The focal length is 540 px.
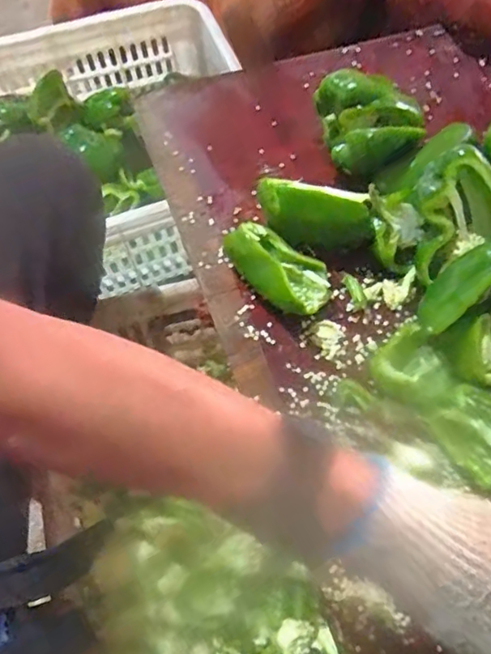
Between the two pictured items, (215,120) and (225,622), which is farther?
(215,120)

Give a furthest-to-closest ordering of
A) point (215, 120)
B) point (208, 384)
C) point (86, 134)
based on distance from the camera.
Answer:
point (86, 134), point (215, 120), point (208, 384)

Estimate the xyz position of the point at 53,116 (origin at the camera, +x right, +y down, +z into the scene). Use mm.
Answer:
(-282, -309, 830)

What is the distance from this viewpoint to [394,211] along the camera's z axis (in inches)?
18.98

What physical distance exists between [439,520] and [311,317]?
10.59 inches

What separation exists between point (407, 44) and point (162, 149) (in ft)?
1.02

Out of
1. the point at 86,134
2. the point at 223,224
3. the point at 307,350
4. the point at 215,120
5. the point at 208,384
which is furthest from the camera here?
the point at 86,134

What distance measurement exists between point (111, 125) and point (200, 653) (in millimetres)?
696

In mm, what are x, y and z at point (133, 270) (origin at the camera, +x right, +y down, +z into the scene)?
(-147, -74, 728)

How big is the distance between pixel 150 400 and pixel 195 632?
0.34 metres

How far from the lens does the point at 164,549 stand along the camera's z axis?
501mm

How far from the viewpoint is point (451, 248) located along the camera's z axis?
1.494 ft

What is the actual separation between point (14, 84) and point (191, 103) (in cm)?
36.6

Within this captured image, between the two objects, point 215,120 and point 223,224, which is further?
point 215,120

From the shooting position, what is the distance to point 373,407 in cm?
44.4

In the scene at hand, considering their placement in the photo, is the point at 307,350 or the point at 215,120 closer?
the point at 307,350

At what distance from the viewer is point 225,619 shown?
48.7 cm

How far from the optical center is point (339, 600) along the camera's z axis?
1.243 ft

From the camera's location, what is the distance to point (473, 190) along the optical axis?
1.539 ft

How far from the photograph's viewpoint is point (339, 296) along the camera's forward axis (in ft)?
1.61

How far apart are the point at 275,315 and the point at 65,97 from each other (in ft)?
1.81

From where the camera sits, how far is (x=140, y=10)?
0.81 metres

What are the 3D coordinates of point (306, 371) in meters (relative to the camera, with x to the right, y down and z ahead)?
(0.053, 0.039, 0.462)
